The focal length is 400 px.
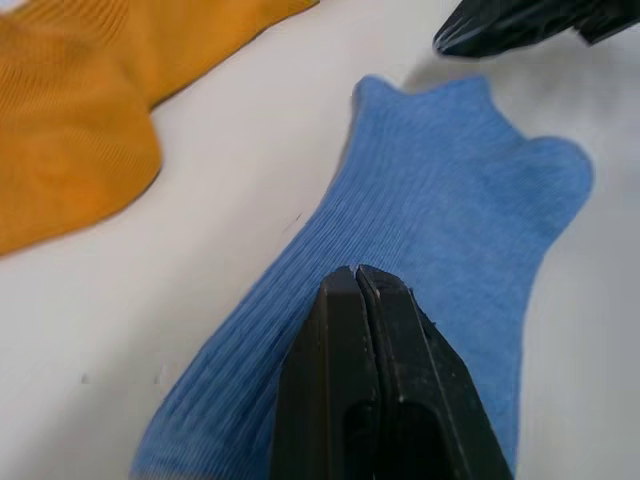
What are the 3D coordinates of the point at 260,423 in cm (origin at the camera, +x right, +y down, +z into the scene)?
(-1.2, 3.7, 7.8)

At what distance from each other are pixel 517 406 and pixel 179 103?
16.5 cm

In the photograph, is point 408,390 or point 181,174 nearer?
point 408,390

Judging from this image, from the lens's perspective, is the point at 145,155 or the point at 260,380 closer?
the point at 260,380

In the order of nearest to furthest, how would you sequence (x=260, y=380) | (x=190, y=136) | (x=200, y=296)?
(x=260, y=380), (x=200, y=296), (x=190, y=136)

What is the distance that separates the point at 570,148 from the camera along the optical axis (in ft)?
0.518

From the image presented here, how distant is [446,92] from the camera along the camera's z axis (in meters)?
0.176

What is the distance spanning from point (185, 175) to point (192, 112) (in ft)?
0.120

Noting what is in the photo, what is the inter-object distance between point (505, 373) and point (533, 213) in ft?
0.202

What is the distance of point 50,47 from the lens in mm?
135

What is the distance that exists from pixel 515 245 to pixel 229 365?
10.2 cm

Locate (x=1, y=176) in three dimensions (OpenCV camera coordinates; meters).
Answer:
(-0.097, -0.019, 0.118)

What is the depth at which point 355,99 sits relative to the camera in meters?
0.174

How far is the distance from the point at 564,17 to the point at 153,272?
0.652 feet

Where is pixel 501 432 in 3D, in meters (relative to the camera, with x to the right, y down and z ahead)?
(0.048, 0.051, 0.103)

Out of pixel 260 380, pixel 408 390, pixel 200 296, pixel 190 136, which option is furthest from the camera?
pixel 190 136

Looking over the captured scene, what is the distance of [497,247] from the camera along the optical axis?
13.2 centimetres

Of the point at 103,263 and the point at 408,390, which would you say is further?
the point at 103,263

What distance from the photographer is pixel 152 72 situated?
159 mm

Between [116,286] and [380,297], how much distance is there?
84mm

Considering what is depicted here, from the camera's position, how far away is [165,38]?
0.559 feet

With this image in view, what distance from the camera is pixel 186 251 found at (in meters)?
0.124

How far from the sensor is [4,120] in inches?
4.96
